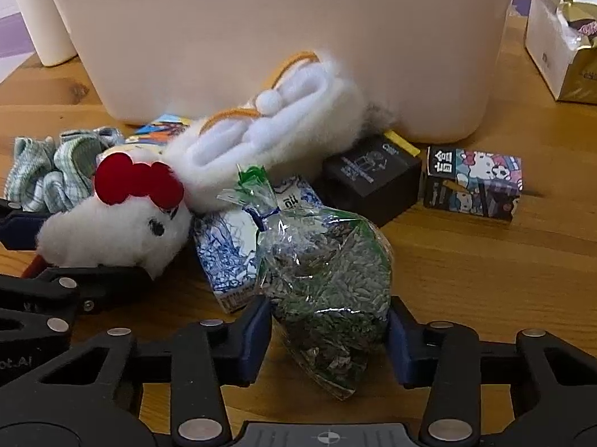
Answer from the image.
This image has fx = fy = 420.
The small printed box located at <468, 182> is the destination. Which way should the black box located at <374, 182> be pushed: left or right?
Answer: right
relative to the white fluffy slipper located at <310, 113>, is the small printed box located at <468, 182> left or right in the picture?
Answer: right
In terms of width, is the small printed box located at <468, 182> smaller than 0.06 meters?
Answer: yes
